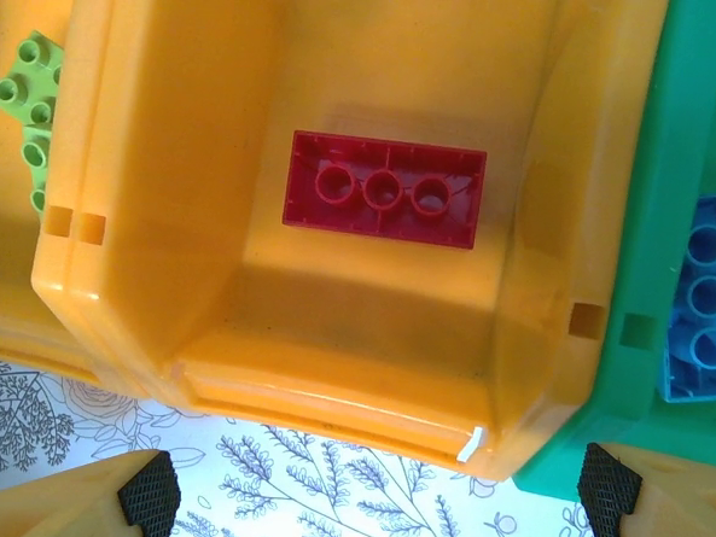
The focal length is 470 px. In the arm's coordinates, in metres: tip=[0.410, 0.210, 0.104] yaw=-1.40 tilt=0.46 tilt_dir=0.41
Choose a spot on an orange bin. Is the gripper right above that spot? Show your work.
Orange bin: at (345, 362)
Going straight down, the gripper lands at: (395, 412)
Gap right in the image ≈ -0.017 m
Gap up in the image ≈ 0.013 m
Image right, in the arm's axes = (cos(yaw), sin(yaw)) = (cos(-1.40), sin(-1.40)) = (0.170, -0.985)
Image up, in the arm's axes = (-sin(yaw), cos(yaw)) = (0.985, 0.170)
Move = gap right · image right + gap up · image up = -0.017 · (0.170, -0.985) + 0.013 · (0.985, 0.170) = (0.010, 0.019) m
Target = tip + move = (0.410, 0.210) + (0.010, 0.019) = (0.420, 0.229) m
Length of the move = √(0.010² + 0.019²) = 0.021 m
Lined up (within 0.02 m)? 0.021 ≥ 0.02, so no
